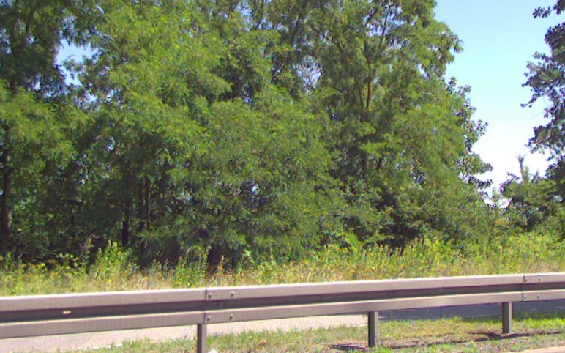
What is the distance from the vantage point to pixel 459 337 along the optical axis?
778cm

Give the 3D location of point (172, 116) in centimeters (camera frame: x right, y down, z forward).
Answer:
(-265, -138, 1725)

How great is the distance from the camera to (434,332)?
8150 millimetres

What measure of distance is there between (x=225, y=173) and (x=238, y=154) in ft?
4.89

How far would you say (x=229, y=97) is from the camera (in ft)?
62.6

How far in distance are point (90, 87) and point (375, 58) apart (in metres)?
10.2

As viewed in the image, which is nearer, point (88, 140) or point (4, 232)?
point (88, 140)

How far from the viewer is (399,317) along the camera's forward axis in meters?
9.46

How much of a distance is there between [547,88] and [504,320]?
26301 mm

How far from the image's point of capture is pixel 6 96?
56.1ft

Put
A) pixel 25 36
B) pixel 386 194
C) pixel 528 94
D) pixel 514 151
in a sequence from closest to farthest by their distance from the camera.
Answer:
pixel 25 36, pixel 386 194, pixel 528 94, pixel 514 151

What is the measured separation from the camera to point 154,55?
709 inches

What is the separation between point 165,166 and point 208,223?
1700 millimetres

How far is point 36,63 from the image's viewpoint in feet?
62.0

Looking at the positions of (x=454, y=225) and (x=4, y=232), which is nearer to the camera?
(x=4, y=232)

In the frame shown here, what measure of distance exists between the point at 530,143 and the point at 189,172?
2391 cm

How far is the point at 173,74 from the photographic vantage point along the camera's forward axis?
17376mm

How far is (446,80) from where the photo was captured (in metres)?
31.7

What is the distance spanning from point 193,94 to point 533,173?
116 feet

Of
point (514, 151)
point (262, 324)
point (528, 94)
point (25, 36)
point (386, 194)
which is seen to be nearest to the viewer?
point (262, 324)

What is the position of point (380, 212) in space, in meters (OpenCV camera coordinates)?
(3.09, 1.09, 22.76)

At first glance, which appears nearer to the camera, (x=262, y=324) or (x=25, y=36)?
(x=262, y=324)

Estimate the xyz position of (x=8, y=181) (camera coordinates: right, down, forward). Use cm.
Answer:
(-654, 13, 1700)
